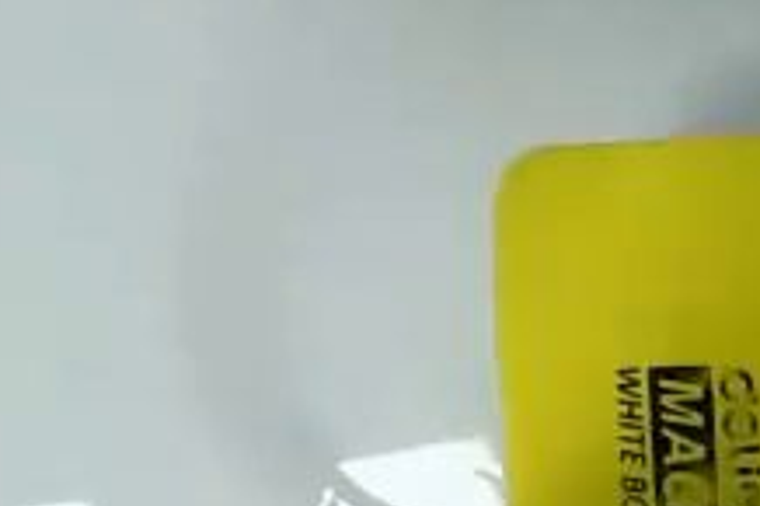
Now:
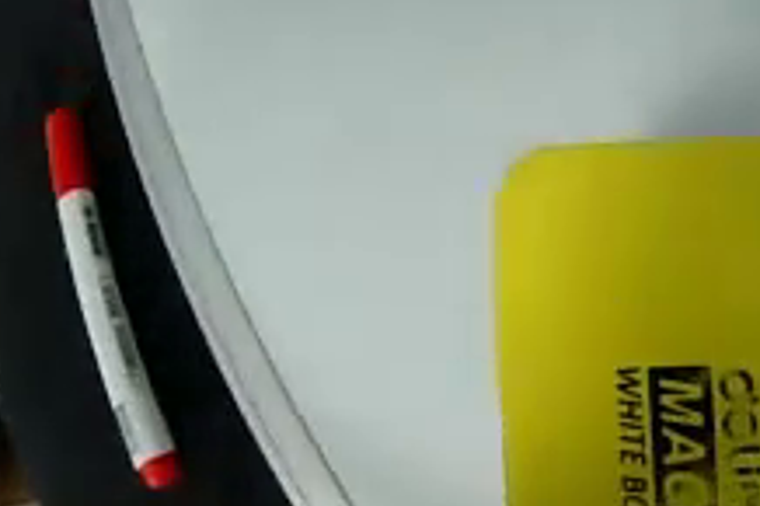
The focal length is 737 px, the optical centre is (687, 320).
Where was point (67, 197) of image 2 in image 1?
out of view
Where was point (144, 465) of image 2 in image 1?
out of view
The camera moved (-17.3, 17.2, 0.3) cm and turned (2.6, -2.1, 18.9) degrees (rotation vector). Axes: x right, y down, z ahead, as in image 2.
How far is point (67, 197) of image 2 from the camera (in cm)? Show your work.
Match in image 1: out of view, so can't triangulate
Depth by eye ≈ 18.6 cm
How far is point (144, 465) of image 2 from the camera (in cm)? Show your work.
Match in image 1: out of view, so can't triangulate
Depth by eye ≈ 18.1 cm
